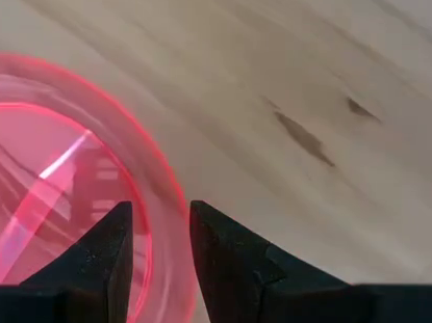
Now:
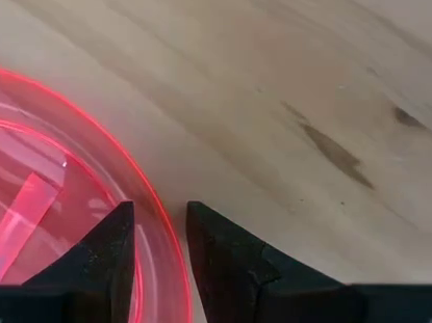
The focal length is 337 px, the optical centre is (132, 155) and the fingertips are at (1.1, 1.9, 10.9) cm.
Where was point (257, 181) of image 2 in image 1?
[241, 160]
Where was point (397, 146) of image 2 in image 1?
[353, 132]
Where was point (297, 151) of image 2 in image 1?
[272, 135]
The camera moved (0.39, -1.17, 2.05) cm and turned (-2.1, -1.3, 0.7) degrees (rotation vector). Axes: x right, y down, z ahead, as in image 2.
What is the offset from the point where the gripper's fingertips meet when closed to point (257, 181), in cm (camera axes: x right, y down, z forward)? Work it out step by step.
Same point in image 1: (241, 160)
Lens distortion: small
With the camera's turn undone = (241, 160) rotated by (2.1, 1.3, -0.7) degrees = (250, 146)
Disparity in y = 146 - 181 = -35 px
Pixels from centre = 146 - 155 = -9 px
Depth = (focal length · move down - pixels from centre · move ahead) / disparity = (337 · (-1.17) - (-9) · 2.05) / (-35) = (-394.29 - (-18.45)) / (-35) = -375.84 / (-35) = 10.7 cm
Right of the camera = (x - centre x) · depth / focal length = (257 - 132) · 10.7 / 337 = 4.0 cm
Down from the camera = (y - centre y) · depth / focal length = (181 - 155) · 10.7 / 337 = 0.8 cm
From the fingertips = (right, down, depth) - fingertips = (4.0, 0.8, 10.7) - (1.1, 1.9, 10.9) = (2.9, -1.1, -0.2) cm
Between the fingers? maybe
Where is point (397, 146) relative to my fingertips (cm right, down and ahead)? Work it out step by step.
Same point in image 1: (353, 132)
Lens distortion: small
With the camera's turn undone = (353, 132) rotated by (2.1, 1.3, -0.7) degrees = (364, 116)
Disparity in x = 364 - 397 = -33 px
Pixels from centre = 364 - 132 = 232 px
Depth = (focal length · move right - pixels from centre · move ahead) / disparity = (337 · 0.39 - 232 · 2.05) / (-33) = (131.43 - 475.6) / (-33) = -344.17 / (-33) = 10.4 cm
Right of the camera = (x - centre x) · depth / focal length = (397 - 132) · 10.4 / 337 = 8.2 cm
Down from the camera = (y - centre y) · depth / focal length = (146 - 155) · 10.4 / 337 = -0.3 cm
From the fingertips = (right, down, depth) - fingertips = (8.2, -0.3, 10.4) - (1.1, 1.9, 10.9) = (7.1, -2.2, -0.5) cm
Between the fingers? no
